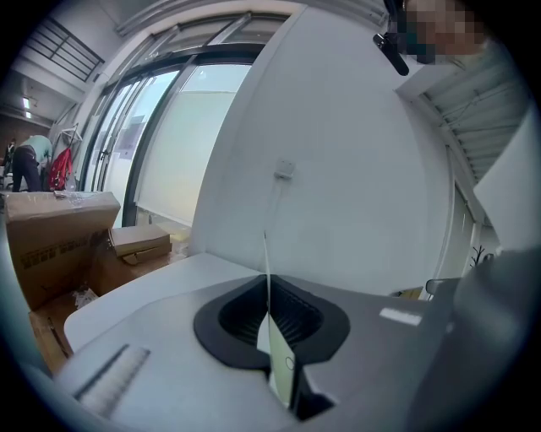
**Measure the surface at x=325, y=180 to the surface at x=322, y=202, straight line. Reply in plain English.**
Best guess: 11.5 centimeters.

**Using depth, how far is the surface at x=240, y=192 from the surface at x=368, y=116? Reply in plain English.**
Approximately 96.4 centimeters.

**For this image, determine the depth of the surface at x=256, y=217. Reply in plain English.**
Its depth is about 61.1 centimeters.

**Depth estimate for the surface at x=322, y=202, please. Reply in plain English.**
It's about 60.9 centimeters away.

